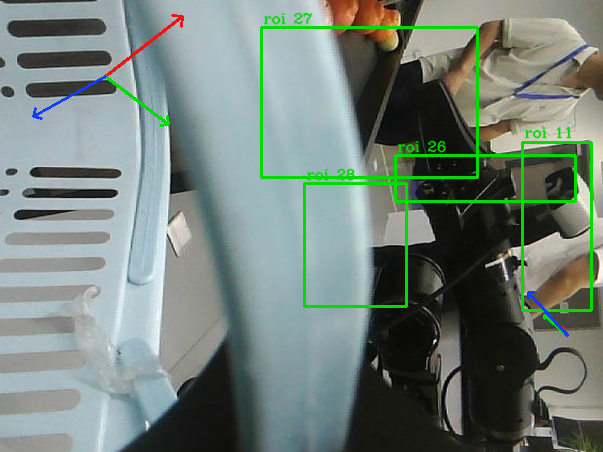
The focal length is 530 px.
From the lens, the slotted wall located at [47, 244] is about 26.4 centimeters away.
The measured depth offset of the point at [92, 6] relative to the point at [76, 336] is 4.5 centimeters.
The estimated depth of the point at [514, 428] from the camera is 39.6 centimeters.
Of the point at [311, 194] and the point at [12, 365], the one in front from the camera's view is the point at [311, 194].
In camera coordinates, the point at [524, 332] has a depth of 38.4 centimeters.
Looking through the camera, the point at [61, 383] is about 22.1 centimeters away.
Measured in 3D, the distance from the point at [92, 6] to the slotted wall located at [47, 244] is 12.8 centimeters.
